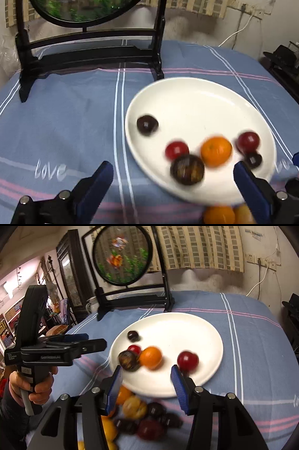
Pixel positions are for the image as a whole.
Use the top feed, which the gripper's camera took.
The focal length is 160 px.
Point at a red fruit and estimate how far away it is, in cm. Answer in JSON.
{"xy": [177, 150], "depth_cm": 19.9}
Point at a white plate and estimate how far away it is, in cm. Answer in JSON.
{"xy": [198, 98], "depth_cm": 31.6}
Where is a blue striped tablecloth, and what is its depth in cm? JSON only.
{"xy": [56, 121], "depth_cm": 22.6}
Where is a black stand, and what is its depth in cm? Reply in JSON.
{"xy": [89, 57], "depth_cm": 31.7}
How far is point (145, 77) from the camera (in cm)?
36.4
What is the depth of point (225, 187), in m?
0.199
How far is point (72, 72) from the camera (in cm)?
33.1
